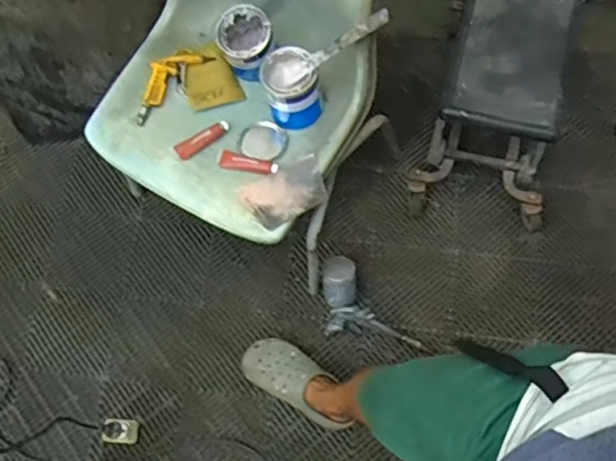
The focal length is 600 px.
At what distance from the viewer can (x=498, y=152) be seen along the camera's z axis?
56.63 inches

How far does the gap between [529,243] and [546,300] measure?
144 millimetres

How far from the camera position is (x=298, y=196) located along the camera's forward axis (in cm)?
108.0

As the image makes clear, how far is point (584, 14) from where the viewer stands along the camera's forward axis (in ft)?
5.226

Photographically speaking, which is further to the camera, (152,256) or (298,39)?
(152,256)

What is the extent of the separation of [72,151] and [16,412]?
25.73 inches

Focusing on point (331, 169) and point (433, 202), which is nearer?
point (331, 169)

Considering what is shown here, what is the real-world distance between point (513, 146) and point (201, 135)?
2.437ft

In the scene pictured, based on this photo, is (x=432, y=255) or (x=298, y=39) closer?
(x=298, y=39)

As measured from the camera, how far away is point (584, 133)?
5.124 ft

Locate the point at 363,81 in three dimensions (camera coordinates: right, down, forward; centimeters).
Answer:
(9.9, -26.6, 107.1)

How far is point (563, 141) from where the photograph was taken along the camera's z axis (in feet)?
5.079

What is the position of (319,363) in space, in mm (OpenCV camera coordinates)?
(28, 317, 1430)

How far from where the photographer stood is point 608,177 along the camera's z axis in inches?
61.30

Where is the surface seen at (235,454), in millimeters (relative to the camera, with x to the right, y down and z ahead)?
(-168, 516, 1380)

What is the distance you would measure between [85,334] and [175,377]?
25.2 centimetres

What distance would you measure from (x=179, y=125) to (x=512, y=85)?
2.303 ft

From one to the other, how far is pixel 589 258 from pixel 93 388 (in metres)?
1.257

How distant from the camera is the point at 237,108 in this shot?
1174mm

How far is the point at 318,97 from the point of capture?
1139mm

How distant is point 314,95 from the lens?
1117mm
